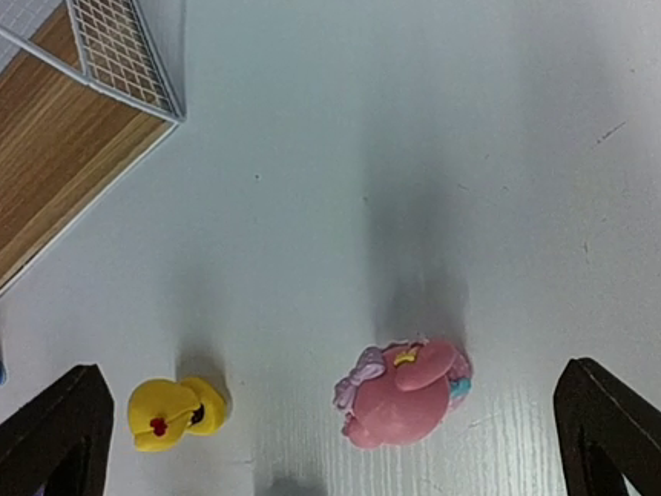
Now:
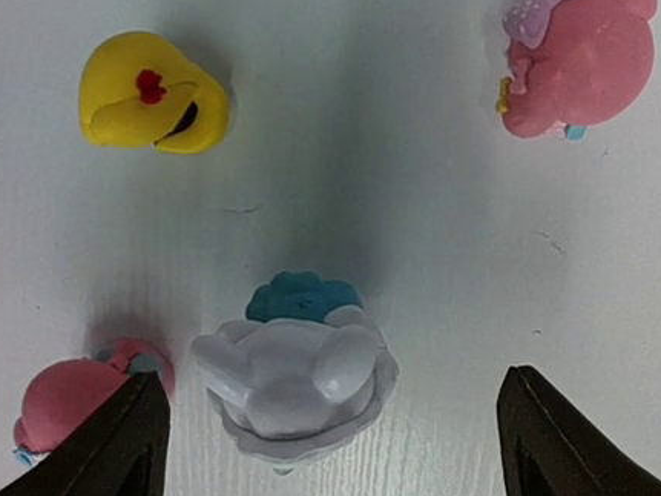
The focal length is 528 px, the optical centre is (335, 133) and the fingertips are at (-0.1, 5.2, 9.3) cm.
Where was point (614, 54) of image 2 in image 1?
[390, 421]
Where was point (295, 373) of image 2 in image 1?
out of view
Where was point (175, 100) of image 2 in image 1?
[179, 425]
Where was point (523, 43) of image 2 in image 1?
[346, 405]
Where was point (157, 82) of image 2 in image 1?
[162, 422]
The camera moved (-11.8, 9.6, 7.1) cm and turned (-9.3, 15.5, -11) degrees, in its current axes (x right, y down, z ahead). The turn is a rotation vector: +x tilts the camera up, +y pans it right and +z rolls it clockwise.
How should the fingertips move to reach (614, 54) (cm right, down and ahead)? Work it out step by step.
Same point in image 1: (390, 421)
Lens distortion: too large to triangulate
Depth by eye ≈ 12.1 cm
Right of the camera ≈ 7.1 cm
Down from the camera ≈ -2.0 cm
From the fingertips = (right, down, depth) - fingertips = (7.1, -2.0, 12.1) - (-0.1, 5.2, 9.3) = (7.2, -7.2, 2.8) cm
Between the fingers? no
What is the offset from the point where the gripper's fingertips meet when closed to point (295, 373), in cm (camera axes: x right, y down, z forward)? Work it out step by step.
Same point in image 1: out of view, so can't triangulate
Depth by eye ≈ 11.0 cm
Right of the camera ≈ -0.9 cm
Down from the camera ≈ 5.4 cm
From the fingertips = (right, down, depth) - fingertips = (-0.9, 5.4, 11.0) - (-0.1, 5.2, 9.3) = (-0.8, 0.2, 1.7) cm
Between the fingers? maybe
